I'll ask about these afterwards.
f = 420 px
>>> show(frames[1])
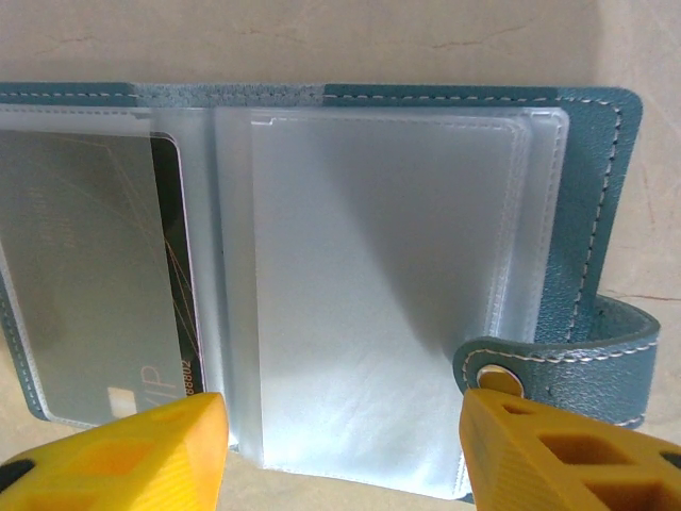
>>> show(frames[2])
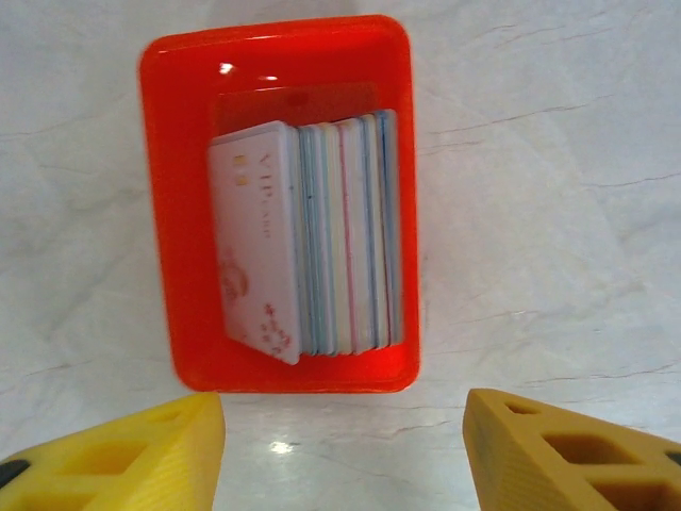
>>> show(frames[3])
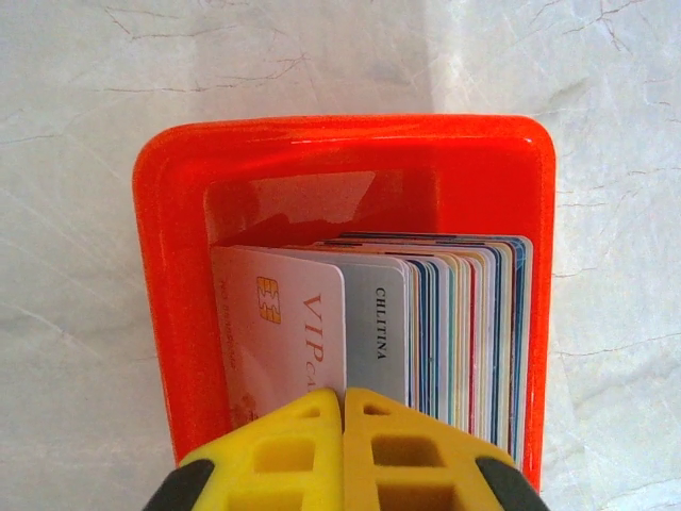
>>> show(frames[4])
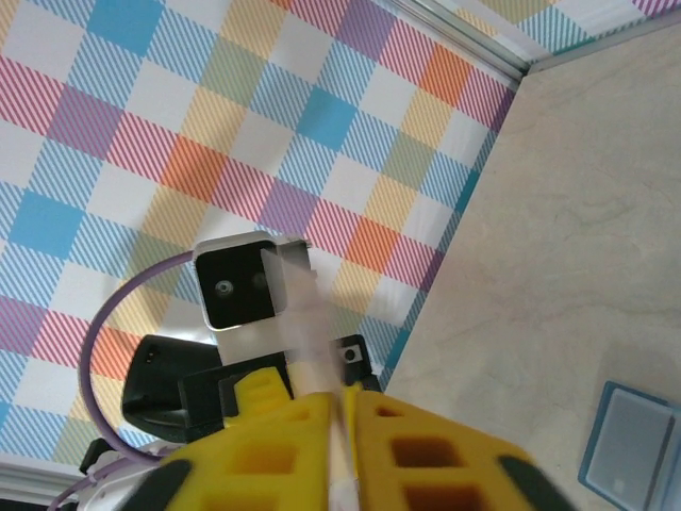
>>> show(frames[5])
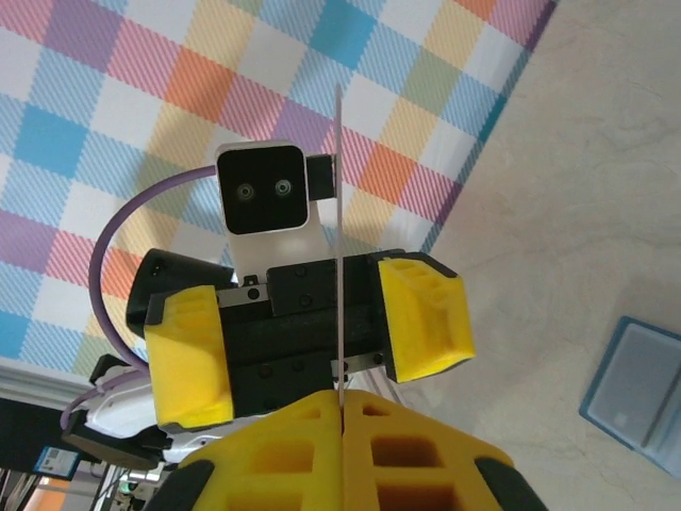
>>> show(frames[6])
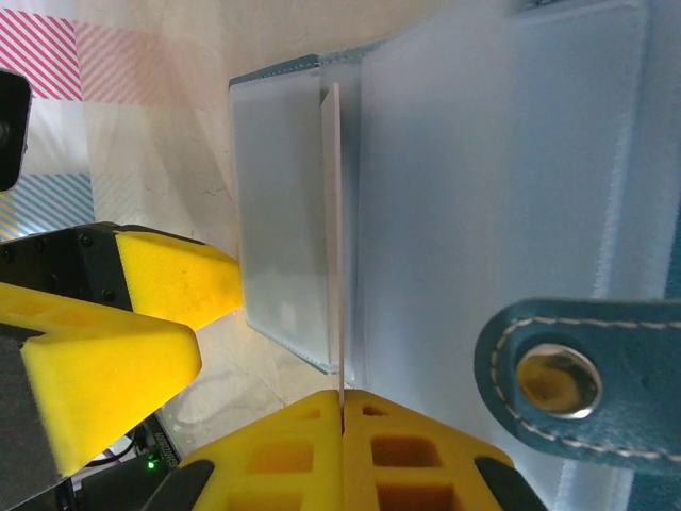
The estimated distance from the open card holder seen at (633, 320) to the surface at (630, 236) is 23 mm.
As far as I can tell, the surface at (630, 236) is 65 mm from the camera.
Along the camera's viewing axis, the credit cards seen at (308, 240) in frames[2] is 151 mm out.
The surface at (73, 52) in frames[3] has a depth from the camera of 104 mm.
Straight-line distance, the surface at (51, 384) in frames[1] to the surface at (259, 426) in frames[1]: 64 mm.
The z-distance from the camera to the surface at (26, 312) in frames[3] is 112 mm.
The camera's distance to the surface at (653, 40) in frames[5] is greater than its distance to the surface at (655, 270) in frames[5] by 98 mm.
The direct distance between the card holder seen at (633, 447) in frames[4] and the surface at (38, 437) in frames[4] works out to 862 mm.
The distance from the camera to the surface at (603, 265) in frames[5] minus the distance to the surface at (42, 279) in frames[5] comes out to -273 mm.
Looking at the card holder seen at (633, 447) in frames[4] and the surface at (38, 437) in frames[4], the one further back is the surface at (38, 437) in frames[4].
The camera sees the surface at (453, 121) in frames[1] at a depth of 80 mm.
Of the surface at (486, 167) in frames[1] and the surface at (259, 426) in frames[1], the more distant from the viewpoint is the surface at (259, 426) in frames[1].
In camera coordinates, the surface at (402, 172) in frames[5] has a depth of 778 mm.
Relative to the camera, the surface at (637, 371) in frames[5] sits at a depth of 364 mm.
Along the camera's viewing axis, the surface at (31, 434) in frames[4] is 709 mm out.
